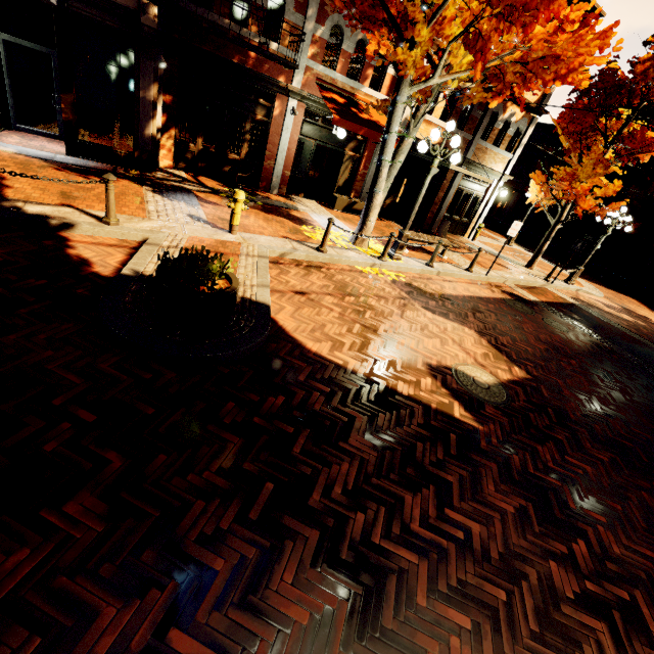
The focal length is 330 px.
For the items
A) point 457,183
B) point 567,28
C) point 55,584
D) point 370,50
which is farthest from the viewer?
point 457,183

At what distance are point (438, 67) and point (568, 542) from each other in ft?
28.0

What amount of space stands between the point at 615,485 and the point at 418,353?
3.16 metres

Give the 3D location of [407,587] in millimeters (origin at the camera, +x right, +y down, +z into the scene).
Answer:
(636, 2061, 2592)

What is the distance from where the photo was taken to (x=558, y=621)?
272 centimetres

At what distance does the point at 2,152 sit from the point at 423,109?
32.5ft

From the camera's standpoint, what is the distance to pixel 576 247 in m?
13.4

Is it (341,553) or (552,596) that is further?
(552,596)

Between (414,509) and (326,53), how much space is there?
1323cm

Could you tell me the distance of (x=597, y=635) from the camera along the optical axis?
2730 mm

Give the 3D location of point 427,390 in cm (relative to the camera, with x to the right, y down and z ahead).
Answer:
(152, 96, 492)

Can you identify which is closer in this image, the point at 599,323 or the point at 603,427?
the point at 603,427

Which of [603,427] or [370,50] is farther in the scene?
[370,50]

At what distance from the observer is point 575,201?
520 inches

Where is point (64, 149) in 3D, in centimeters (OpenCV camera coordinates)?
(-721, -488, 899)

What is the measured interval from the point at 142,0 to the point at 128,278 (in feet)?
24.3

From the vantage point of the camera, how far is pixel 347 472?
3301 mm

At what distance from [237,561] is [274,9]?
13.2 metres

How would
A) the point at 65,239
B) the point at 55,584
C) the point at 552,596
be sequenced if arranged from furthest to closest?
the point at 65,239, the point at 552,596, the point at 55,584

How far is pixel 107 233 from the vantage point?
581 cm

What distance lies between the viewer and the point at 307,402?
13.0ft

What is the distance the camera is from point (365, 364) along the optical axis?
5000 mm

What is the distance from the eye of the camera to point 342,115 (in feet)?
33.9
